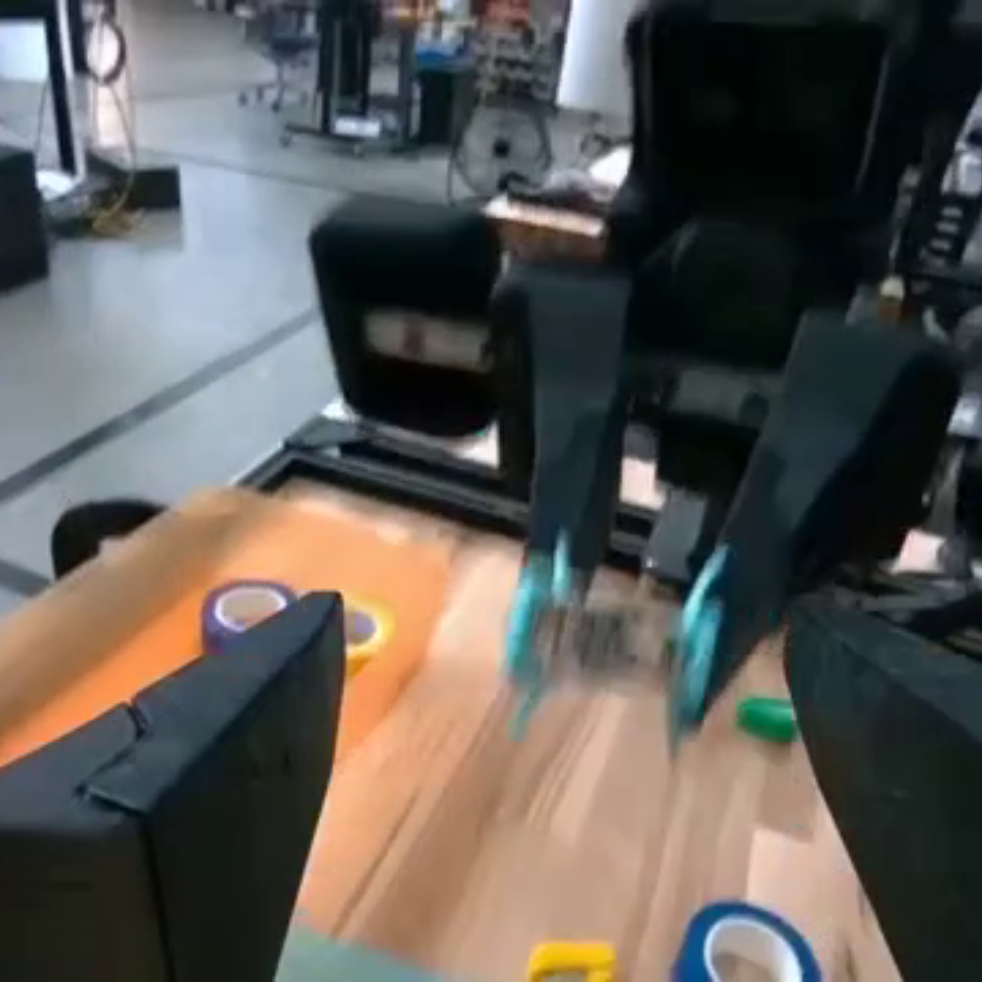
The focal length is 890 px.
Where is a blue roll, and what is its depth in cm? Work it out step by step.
Location: (737, 928)
Edge pixels: (683, 941), (803, 941)
Apparent size = 803 - 683 = 120 px
Physical size ≈ 5.7 cm
Distance from the camera = focal length · physical size / apparent size = 890 · 5.7 / 120 = 42.3 cm
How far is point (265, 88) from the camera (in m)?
5.442
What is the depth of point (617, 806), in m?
0.497
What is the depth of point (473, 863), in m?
0.454
